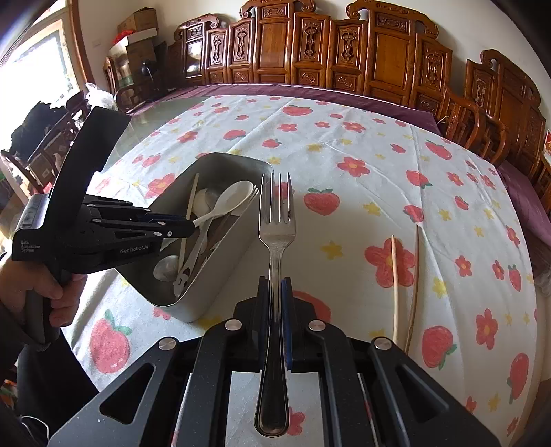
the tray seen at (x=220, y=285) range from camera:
0.215 metres.
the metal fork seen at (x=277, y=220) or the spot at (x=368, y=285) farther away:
The spot at (x=368, y=285).
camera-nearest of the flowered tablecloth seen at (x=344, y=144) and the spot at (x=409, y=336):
The spot at (x=409, y=336).
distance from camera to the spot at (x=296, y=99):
0.558 metres.
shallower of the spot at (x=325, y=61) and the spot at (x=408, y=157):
The spot at (x=408, y=157).
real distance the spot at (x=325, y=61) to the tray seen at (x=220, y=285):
1.277 metres.
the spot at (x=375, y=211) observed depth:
0.270 metres.
